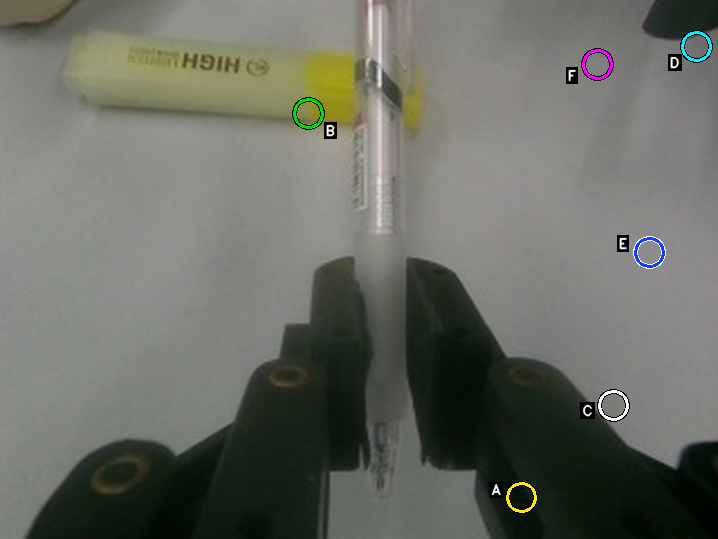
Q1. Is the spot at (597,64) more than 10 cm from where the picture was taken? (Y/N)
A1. Y

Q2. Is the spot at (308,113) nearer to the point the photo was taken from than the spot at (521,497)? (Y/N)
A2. N

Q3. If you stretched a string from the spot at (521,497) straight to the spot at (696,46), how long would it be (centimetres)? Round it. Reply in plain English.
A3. Straight-line distance, the spot at (521,497) to the spot at (696,46): 24 cm.

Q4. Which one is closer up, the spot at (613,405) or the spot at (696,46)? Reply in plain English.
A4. Of the spot at (613,405) and the spot at (696,46), nearest the camera position is the spot at (613,405).

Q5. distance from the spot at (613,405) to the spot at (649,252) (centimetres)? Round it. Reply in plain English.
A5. In the real scene, the spot at (613,405) and the spot at (649,252) are separated by 6 cm, point to point.

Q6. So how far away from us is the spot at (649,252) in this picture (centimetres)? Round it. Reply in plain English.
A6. The distance from the camera to the spot at (649,252) is 18 cm.

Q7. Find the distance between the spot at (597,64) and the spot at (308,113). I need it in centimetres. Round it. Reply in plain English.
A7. From the spot at (597,64) to the spot at (308,113) it is 13 cm.

